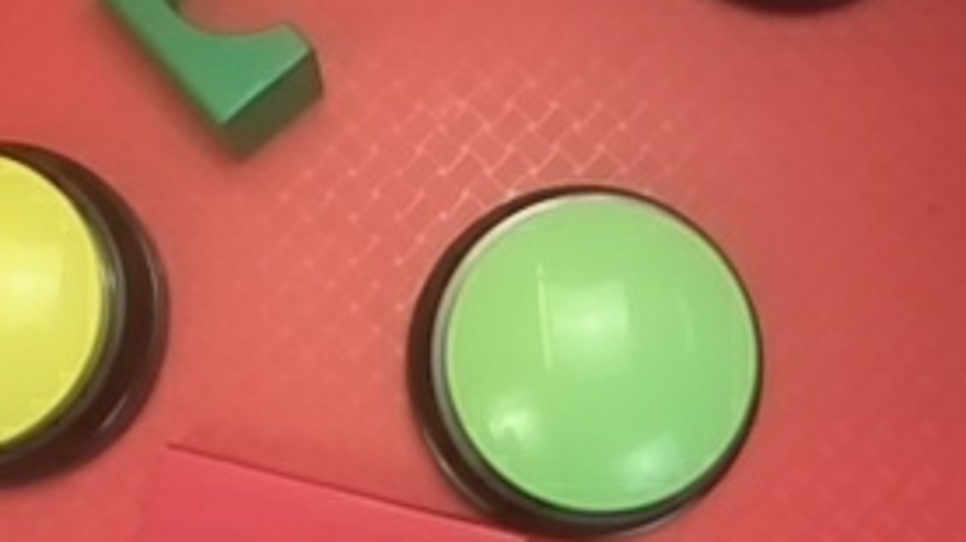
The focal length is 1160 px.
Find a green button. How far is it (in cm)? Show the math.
Position in the image: (589, 358)
Opposite edges: (482, 238), (714, 471)
Apparent size = sqrt((714 - 482)^2 + (471 - 238)^2) = 329 px
Physical size: about 7.5 cm
Depth = focal length * physical size / apparent size = 1160 * 7.5 / 329 = 26.4 cm
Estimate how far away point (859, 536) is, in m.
0.296
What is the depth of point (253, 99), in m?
0.272
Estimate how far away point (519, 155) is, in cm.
30.1
